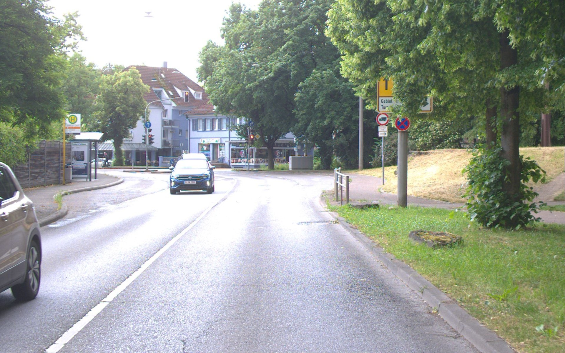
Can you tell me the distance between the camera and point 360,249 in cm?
1650

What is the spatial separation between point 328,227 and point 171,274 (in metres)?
9.34

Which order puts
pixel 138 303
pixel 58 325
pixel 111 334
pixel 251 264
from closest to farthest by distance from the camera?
pixel 111 334 → pixel 58 325 → pixel 138 303 → pixel 251 264

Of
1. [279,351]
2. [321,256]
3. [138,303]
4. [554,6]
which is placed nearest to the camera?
[279,351]

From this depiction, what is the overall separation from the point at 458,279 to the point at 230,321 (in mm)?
3347

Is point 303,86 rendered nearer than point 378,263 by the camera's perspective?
No

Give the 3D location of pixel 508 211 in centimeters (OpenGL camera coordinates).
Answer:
(417, -70, -1847)

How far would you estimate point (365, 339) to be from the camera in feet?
28.0

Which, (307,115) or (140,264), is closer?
(140,264)

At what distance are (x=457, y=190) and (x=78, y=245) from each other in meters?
20.0

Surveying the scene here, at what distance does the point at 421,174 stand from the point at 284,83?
112 ft

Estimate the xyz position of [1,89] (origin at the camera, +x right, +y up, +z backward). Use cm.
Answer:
(-700, 207, -2535)

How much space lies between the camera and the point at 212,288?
38.7 ft

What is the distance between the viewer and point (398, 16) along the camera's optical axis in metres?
18.5

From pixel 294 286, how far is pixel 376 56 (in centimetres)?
952

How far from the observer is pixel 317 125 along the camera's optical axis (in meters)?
79.7

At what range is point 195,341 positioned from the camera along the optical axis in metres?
8.34

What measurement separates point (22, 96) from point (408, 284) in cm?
1635

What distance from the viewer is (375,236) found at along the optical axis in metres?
18.0

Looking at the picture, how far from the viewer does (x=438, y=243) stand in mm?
14919

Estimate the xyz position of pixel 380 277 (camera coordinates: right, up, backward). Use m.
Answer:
(1.27, -1.32, -12.81)

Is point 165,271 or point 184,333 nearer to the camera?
point 184,333

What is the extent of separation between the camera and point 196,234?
20.0 metres
